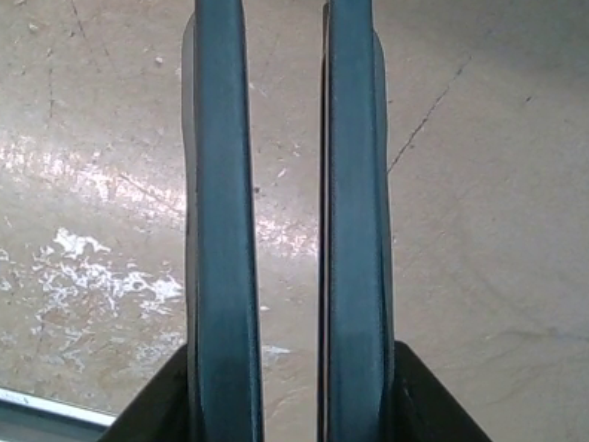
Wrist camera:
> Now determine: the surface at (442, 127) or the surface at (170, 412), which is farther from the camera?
the surface at (442, 127)
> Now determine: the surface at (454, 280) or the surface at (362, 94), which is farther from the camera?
the surface at (454, 280)
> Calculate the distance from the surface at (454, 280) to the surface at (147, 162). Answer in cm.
12.2 centimeters
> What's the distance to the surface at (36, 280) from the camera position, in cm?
22.3 centimeters
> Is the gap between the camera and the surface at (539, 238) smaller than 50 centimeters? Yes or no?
yes
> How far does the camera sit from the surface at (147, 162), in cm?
20.4 centimeters
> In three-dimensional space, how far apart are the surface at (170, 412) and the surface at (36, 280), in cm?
17.2 centimeters
